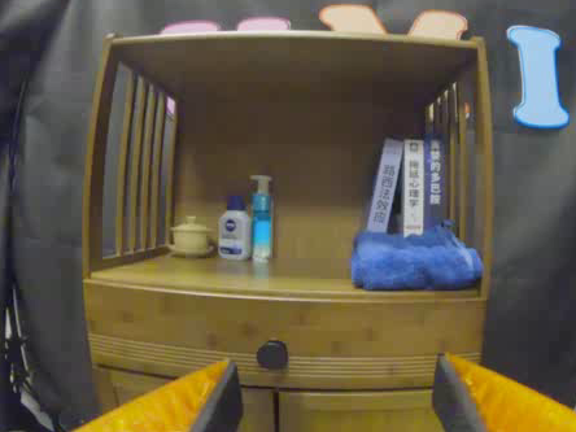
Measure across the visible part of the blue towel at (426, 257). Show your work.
True size: about 16.4 cm
Edges: (350, 259), (477, 256)
Size in the image = sqrt((477 - 350)^2 + (259 - 256)^2) = 127 px
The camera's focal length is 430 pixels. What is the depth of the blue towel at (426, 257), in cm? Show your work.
Depth = focal length * true size / size in the image = 430 * 16.4 / 127 = 55.5 cm
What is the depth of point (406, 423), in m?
0.51
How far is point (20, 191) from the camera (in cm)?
75.7
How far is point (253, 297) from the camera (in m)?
0.50
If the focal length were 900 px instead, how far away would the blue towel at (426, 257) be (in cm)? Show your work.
Depth = focal length * true size / size in the image = 900 * 16.4 / 127 = 116.2 cm
